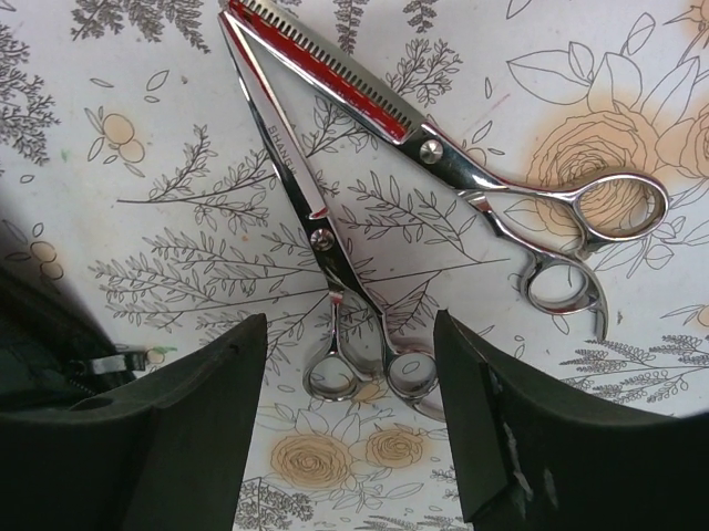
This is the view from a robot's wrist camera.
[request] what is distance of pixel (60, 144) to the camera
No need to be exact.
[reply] Depth: 144 millimetres.
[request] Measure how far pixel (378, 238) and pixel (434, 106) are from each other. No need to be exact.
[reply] Estimated: 47 millimetres.
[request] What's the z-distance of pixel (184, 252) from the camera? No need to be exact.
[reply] About 160 millimetres from the camera.
